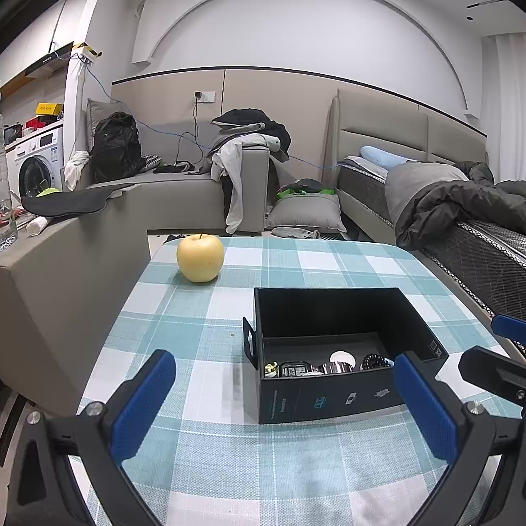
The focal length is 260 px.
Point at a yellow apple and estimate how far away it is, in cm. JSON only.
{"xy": [199, 252], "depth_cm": 35.1}
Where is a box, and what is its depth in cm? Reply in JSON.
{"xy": [300, 325], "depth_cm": 29.4}
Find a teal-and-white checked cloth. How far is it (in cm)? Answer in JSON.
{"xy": [213, 472], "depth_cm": 15.7}
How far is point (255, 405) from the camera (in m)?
0.22
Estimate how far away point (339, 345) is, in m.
0.30
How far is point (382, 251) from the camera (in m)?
0.57
